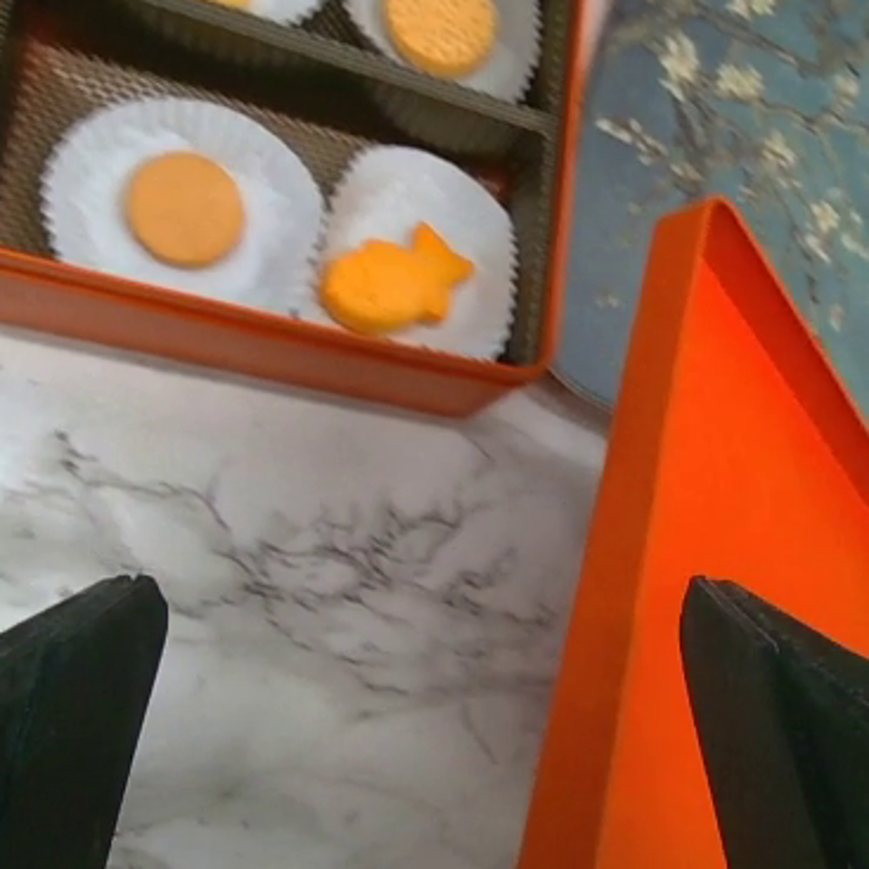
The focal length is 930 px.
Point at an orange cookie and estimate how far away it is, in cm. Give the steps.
Position in the image: (185, 211)
Edges: (158, 156), (212, 264)
Span in pixels = √((212 − 158)² + (264 − 156)²) = 121 px
Real span ≈ 4.3 cm
Depth = focal length × real span ÷ span in pixels = 930 × 4.3 ÷ 121 = 33.0 cm
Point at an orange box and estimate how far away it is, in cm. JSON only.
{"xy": [69, 31], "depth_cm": 31.5}
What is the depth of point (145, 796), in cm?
30.5
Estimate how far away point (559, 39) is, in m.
0.36
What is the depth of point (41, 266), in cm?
26.4
